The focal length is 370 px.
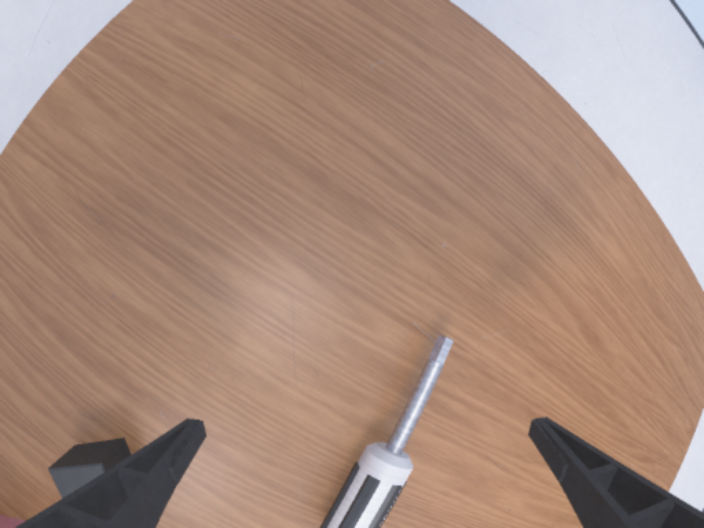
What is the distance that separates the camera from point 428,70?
0.150m

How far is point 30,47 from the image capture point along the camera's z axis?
10.6 centimetres

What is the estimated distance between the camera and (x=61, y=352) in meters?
0.106

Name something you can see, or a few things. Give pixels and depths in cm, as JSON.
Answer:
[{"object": "screwdriver", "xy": [384, 459], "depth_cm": 11.5}]

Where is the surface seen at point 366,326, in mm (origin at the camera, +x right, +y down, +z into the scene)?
(5, 23, 135)

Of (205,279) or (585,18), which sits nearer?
(205,279)

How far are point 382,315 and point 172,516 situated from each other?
0.121 metres

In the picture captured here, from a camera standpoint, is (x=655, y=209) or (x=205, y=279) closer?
(x=205, y=279)

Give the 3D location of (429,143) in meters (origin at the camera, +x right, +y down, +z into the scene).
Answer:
(0.033, -0.051, 0.147)

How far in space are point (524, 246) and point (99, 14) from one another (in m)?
0.232

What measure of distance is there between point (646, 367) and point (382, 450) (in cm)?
19.1

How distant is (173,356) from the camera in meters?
0.117

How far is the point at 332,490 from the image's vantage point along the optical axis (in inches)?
4.99

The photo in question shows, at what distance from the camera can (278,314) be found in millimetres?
128

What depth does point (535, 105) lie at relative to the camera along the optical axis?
0.165 meters

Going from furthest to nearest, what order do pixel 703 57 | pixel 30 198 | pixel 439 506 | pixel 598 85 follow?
1. pixel 703 57
2. pixel 598 85
3. pixel 439 506
4. pixel 30 198

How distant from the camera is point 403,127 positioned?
0.475 feet

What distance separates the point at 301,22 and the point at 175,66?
0.193 ft
